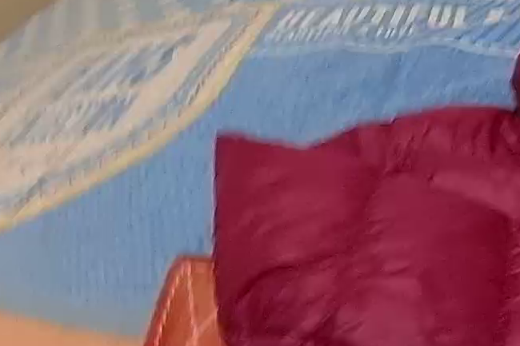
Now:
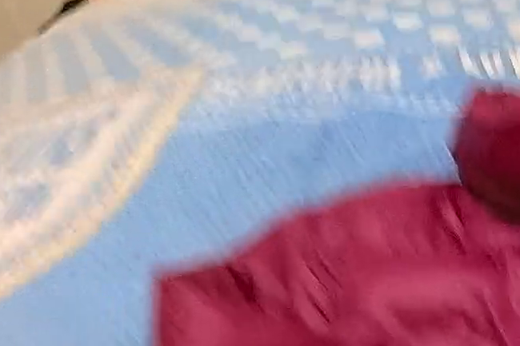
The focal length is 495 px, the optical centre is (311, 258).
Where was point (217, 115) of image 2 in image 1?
[291, 43]
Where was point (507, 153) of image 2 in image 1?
out of view
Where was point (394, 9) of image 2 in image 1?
out of view
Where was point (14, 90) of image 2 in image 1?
[84, 18]
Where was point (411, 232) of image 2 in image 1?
[471, 144]
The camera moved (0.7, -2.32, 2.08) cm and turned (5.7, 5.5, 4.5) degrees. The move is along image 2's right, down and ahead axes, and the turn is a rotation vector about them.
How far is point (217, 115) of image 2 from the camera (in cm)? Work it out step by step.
Match in image 1: (291, 43)
Lens distortion: too large to triangulate
Depth ≈ 35.7 cm
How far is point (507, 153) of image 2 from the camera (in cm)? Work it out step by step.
Match in image 1: out of view, so can't triangulate
Depth ≈ 18.2 cm
